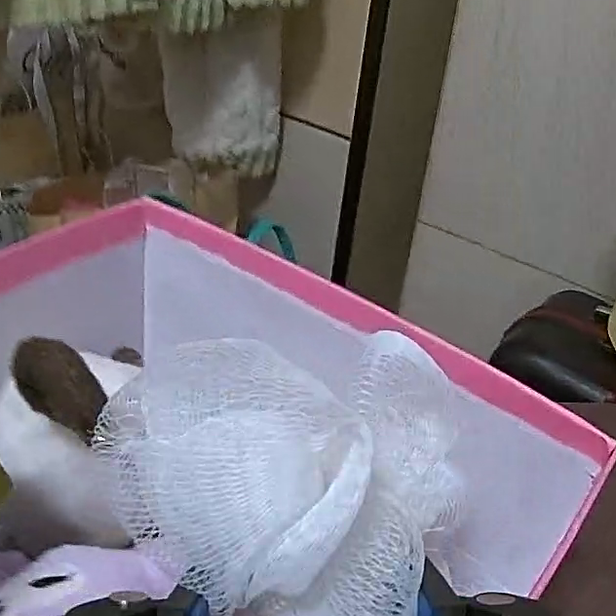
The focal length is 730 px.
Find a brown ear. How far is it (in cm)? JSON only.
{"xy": [51, 375], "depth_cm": 16.7}
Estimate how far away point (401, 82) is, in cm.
102.1
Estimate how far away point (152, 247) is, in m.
0.289
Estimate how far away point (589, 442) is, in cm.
20.3
